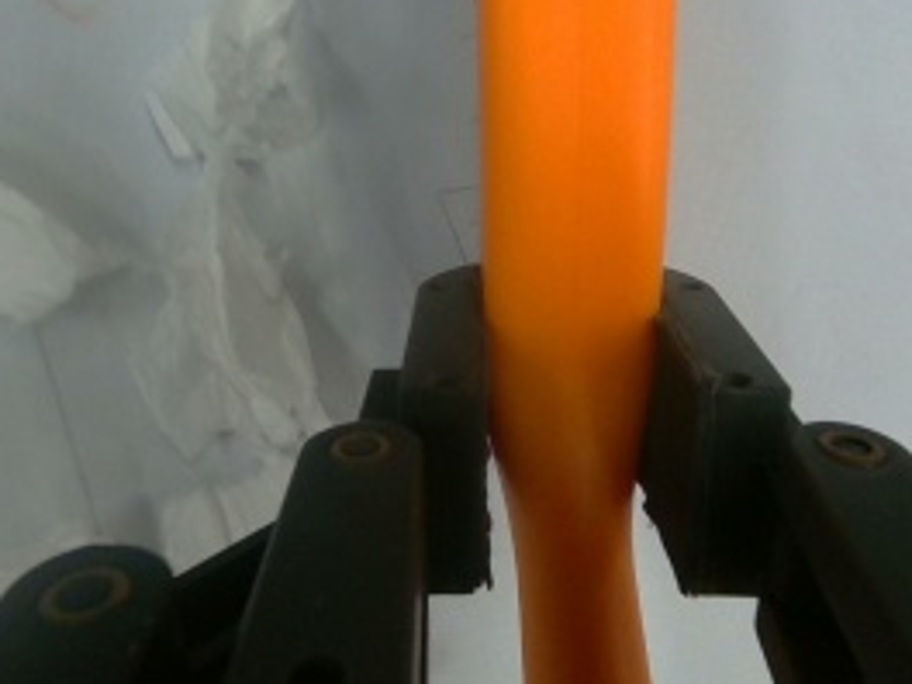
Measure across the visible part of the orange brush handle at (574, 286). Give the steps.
Real size ≈ 2.1 cm
Opposite edges: (485, 286), (658, 286)
Size in the image = 658 − 485 = 173 px
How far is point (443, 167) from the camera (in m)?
0.161
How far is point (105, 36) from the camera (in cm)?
14.8
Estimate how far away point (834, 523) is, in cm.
6.2
